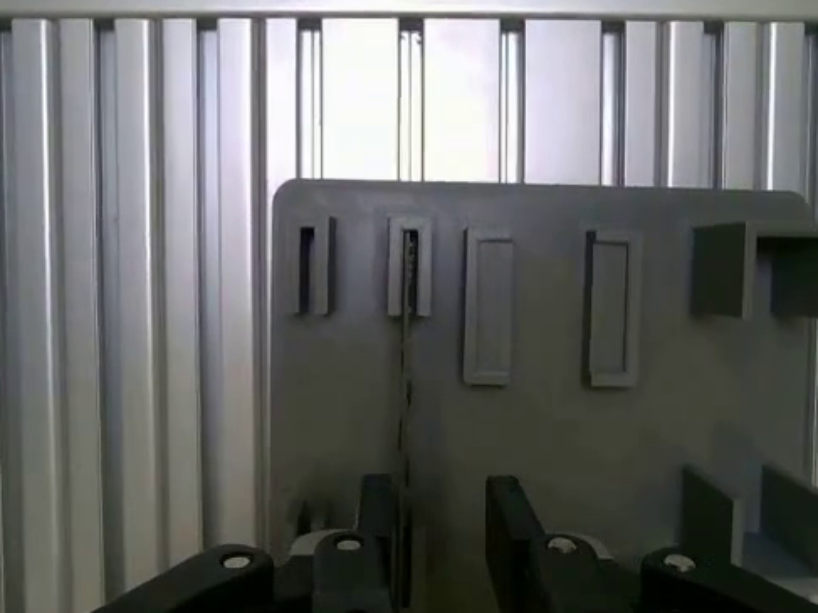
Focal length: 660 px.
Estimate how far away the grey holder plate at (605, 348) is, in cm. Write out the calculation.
Physical span ≈ 21.5 cm
Edges: (270, 421), (809, 435)
Span in the image = √((809 − 270)² + (435 − 421)²) = 539 px
Depth = focal length × physical span / span in the image = 660 × 21.5 / 539 = 26.3 cm
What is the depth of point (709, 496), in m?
0.235
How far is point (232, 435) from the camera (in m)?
0.262
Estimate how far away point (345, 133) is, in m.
0.259
